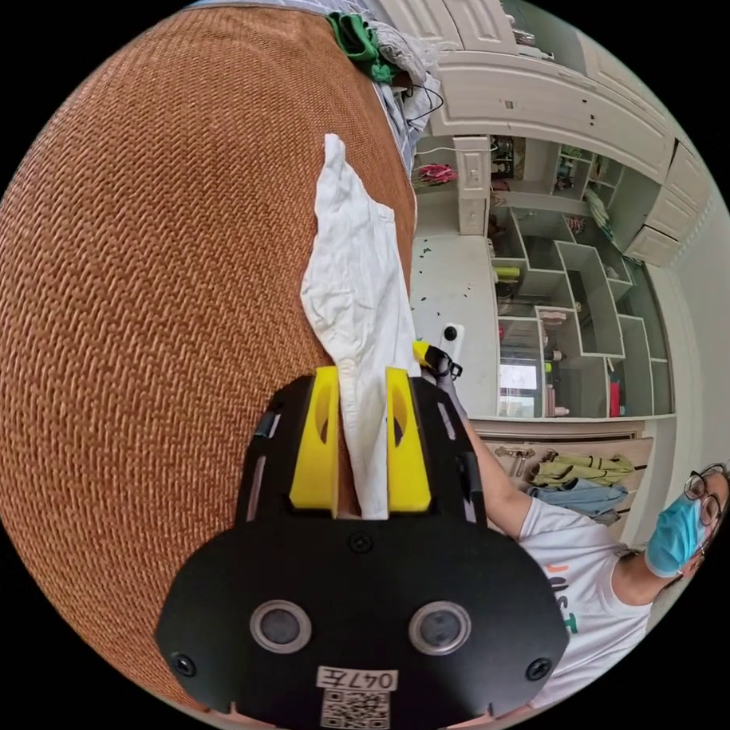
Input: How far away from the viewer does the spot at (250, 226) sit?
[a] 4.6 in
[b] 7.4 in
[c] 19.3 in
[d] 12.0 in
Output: a
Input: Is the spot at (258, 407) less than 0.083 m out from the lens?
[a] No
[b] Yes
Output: a
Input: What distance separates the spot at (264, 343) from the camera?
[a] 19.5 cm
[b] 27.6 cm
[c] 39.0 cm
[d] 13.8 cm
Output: d
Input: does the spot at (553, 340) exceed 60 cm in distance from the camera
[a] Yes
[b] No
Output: a
